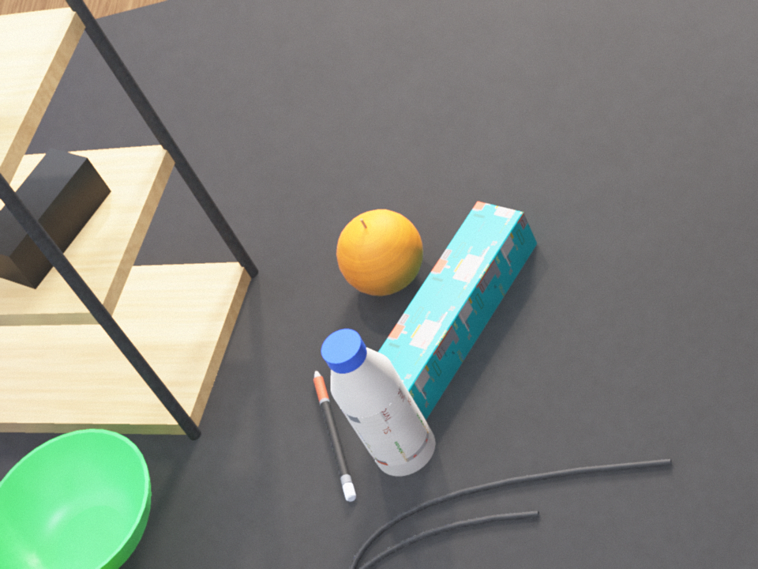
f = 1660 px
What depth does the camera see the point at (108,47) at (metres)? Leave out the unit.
1.25
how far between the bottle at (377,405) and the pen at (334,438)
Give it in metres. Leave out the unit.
0.11
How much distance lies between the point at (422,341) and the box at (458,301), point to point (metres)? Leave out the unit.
0.04
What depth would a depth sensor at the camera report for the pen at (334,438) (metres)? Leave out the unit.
1.30
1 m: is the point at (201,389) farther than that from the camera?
Yes
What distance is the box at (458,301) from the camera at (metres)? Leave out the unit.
1.29
